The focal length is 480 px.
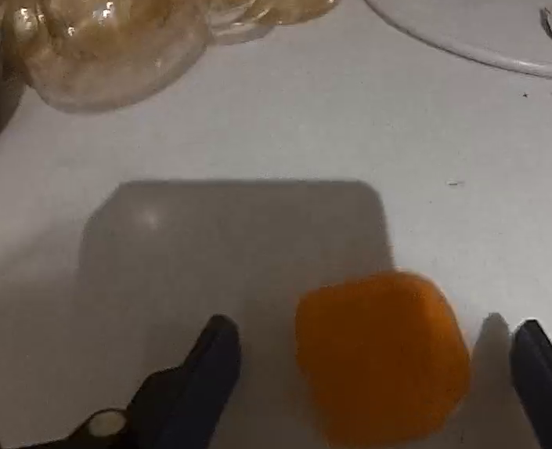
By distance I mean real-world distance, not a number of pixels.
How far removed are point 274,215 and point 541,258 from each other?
3.31 inches

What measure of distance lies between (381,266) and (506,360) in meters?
0.045

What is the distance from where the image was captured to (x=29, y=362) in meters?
0.133

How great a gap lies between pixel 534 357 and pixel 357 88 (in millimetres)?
121

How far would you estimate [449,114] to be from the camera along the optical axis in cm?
16.4

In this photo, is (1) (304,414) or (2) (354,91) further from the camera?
(2) (354,91)

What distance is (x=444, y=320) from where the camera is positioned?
0.366ft

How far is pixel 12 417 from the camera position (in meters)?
0.124

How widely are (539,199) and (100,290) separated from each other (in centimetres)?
14.5

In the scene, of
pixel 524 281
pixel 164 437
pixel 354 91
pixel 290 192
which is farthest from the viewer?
pixel 354 91

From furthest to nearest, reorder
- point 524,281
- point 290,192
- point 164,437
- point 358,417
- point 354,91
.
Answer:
point 354,91 → point 290,192 → point 524,281 → point 358,417 → point 164,437

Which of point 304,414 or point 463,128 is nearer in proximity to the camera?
point 304,414

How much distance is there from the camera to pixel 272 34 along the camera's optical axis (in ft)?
0.654

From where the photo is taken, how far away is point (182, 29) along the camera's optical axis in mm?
194

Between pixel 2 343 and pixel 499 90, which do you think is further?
pixel 499 90

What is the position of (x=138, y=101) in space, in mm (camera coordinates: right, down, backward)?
(-57, -48, -185)

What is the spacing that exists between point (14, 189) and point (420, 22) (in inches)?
7.25

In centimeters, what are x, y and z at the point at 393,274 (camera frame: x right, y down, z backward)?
(3.0, 1.3, -12.2)

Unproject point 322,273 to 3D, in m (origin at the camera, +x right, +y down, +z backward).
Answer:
(0.013, 0.014, -0.138)

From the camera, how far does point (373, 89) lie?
6.86 inches

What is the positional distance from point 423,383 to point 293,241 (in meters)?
0.059

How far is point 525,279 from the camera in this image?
127mm

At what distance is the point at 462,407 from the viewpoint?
0.112m
